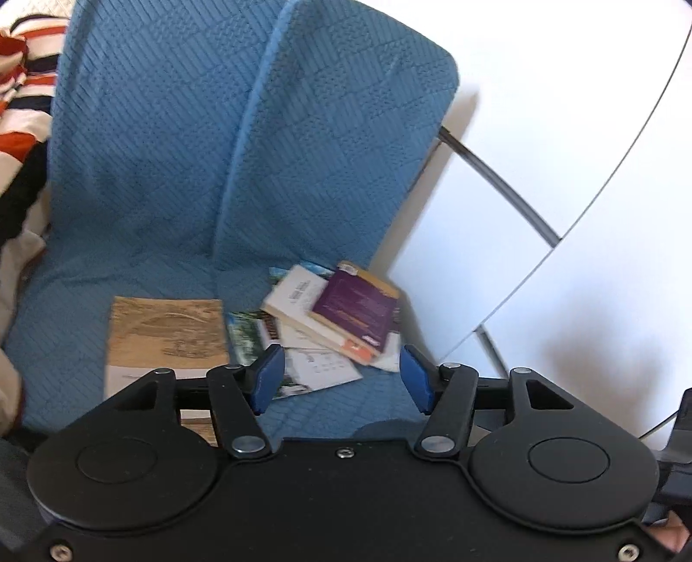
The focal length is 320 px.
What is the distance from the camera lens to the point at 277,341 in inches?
20.91

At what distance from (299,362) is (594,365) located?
0.509 meters

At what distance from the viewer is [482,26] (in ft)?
1.817

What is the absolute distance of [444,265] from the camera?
0.701 meters

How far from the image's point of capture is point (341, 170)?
0.582 metres

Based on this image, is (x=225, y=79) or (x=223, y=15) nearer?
(x=223, y=15)

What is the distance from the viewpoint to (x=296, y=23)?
36.7 cm

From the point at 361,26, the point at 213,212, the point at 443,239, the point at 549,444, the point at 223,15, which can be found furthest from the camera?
the point at 443,239

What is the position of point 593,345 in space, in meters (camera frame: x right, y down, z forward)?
(0.418, 0.118, 0.411)

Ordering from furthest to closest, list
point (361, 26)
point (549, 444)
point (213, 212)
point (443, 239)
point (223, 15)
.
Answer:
point (443, 239) > point (213, 212) > point (361, 26) > point (223, 15) > point (549, 444)

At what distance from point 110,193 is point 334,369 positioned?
52.1cm

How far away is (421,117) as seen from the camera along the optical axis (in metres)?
0.560

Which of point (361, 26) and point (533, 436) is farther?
point (361, 26)

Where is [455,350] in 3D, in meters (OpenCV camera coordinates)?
(0.244, 0.166, 0.667)

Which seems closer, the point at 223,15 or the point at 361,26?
the point at 223,15

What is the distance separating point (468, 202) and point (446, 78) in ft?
0.878

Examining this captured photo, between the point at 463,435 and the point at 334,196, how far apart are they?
0.585 metres

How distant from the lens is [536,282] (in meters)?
0.514

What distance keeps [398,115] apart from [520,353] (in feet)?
1.657

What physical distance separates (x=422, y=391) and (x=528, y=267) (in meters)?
0.534

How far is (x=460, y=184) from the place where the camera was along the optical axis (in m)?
0.660

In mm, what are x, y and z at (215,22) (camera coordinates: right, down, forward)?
(-195, -379, 339)

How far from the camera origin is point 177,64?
1.195 feet
